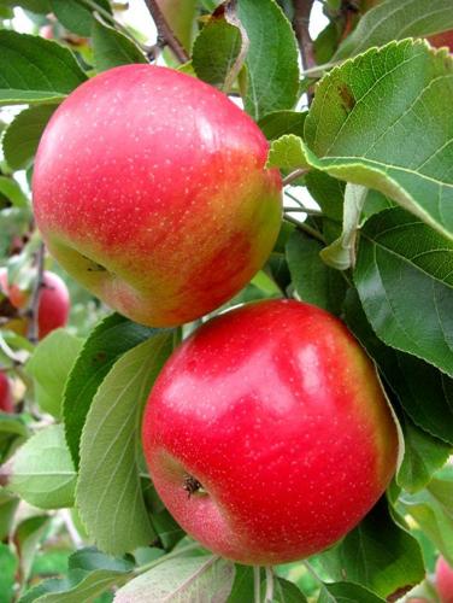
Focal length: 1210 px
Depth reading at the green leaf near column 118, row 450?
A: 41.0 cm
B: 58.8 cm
A: 41.0 cm
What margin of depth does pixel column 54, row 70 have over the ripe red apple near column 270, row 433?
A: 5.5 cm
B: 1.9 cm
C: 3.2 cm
A: 5.5 cm
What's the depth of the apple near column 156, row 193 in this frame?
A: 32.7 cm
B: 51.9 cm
A: 32.7 cm
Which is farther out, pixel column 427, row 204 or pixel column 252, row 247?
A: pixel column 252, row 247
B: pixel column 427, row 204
A: pixel column 252, row 247
